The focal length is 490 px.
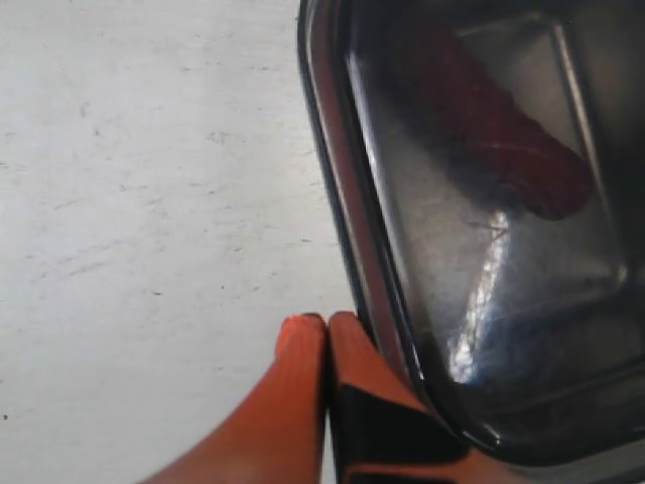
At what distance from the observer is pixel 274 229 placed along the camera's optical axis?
0.191 metres

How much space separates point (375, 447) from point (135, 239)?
0.143m

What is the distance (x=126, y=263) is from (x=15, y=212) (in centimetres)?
4.2

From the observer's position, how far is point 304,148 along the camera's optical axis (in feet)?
0.632

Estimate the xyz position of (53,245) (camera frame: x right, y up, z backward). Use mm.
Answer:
(-97, -9, -181)

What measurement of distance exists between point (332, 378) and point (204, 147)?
11.6cm

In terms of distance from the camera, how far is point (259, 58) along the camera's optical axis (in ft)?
0.627

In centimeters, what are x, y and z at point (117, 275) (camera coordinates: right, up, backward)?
(-7.5, -2.1, -18.4)

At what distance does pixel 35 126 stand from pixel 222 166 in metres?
0.067

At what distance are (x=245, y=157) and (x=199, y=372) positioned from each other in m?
0.083

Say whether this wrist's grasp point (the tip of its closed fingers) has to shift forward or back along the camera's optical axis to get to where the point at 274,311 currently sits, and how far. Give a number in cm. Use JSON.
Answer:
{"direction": "forward", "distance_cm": 7.1}

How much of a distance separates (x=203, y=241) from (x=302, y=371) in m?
0.109

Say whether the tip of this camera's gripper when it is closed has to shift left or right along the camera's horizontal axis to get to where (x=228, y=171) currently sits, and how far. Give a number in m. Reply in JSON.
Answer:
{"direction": "left", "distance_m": 0.037}

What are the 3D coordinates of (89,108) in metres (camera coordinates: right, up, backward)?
(-0.085, 0.041, -0.184)

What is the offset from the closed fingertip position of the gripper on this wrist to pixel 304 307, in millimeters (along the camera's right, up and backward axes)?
(-8, -2, -72)

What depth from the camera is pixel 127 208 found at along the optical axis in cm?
18.5

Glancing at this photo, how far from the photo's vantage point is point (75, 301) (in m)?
0.182

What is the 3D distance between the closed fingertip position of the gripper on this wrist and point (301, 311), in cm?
7.3

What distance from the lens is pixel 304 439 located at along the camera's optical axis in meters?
0.068

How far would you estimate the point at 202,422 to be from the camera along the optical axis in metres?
0.187

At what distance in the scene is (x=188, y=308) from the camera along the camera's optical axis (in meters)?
0.187

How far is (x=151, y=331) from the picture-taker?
18.5 centimetres
